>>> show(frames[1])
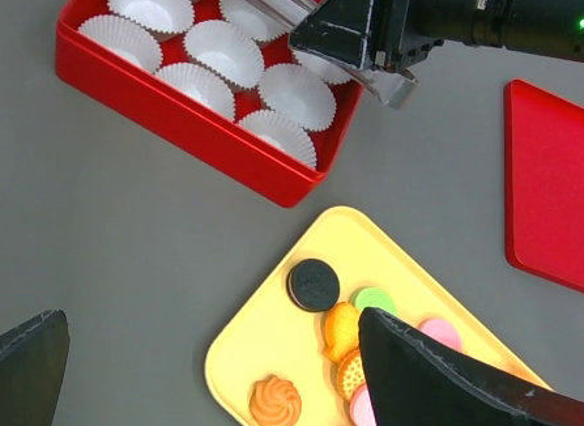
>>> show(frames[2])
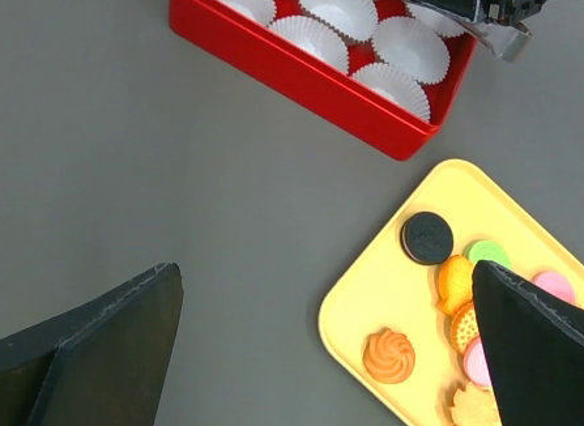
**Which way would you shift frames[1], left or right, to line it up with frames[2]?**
Right.

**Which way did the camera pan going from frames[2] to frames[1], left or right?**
Right.

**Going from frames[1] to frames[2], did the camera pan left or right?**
Left.

